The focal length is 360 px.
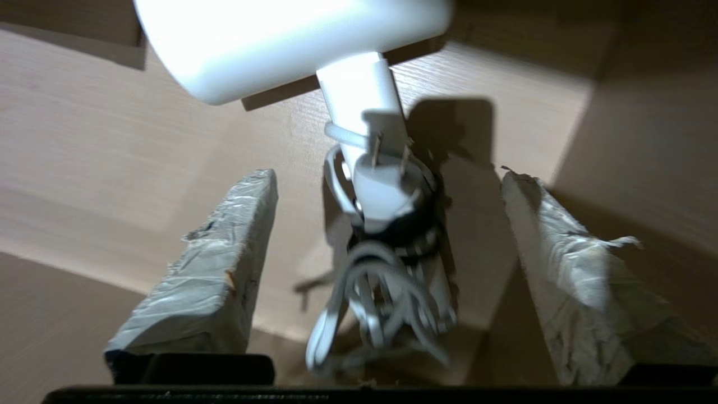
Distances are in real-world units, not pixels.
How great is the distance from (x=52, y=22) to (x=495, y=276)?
275mm

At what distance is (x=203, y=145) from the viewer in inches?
7.86

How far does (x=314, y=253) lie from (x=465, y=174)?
9.6cm

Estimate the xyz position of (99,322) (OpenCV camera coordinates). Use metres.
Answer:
(-0.155, 0.071, 0.212)

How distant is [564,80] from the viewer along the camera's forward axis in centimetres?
16.8

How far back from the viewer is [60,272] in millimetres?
234

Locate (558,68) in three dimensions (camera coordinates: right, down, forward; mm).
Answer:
(94, -63, 167)

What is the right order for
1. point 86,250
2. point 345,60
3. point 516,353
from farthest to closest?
point 86,250 > point 516,353 > point 345,60

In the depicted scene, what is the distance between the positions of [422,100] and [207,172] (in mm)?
125

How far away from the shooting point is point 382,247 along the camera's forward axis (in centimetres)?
15.4

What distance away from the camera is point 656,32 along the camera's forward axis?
135mm

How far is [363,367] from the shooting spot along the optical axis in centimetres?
21.1

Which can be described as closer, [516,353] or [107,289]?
[516,353]

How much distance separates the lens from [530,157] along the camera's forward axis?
0.180 metres

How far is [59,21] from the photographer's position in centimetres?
18.7

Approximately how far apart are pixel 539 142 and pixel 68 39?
25.3 centimetres

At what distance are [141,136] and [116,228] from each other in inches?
2.49

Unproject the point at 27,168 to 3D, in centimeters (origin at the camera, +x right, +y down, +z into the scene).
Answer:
(-20.3, -2.1, 21.8)

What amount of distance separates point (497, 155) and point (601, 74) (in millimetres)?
56

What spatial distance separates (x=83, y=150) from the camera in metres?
0.209

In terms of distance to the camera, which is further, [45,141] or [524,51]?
[45,141]

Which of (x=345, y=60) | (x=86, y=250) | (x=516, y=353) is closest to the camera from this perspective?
(x=345, y=60)
